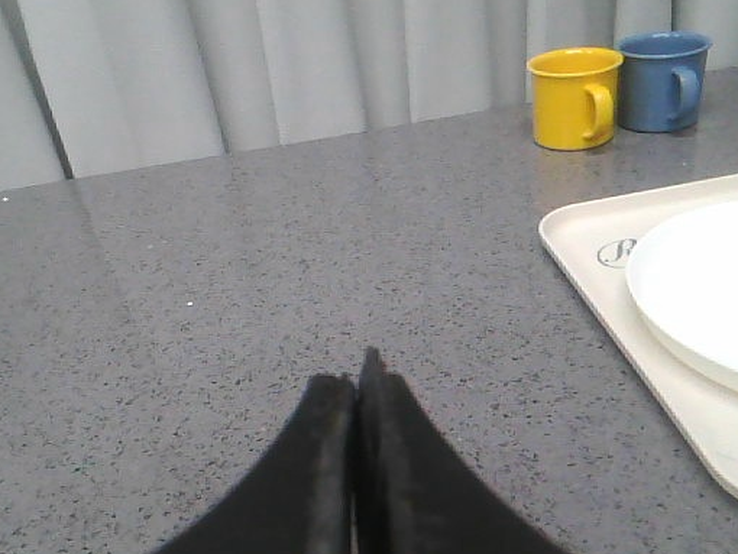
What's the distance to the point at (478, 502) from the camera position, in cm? 8.0 cm.
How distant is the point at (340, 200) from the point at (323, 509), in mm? 515 mm.
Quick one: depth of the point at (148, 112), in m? 0.679 m.
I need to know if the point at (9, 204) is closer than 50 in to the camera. Yes.
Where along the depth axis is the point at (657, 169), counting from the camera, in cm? 55.8 cm.
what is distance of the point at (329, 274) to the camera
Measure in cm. 48.2 cm.
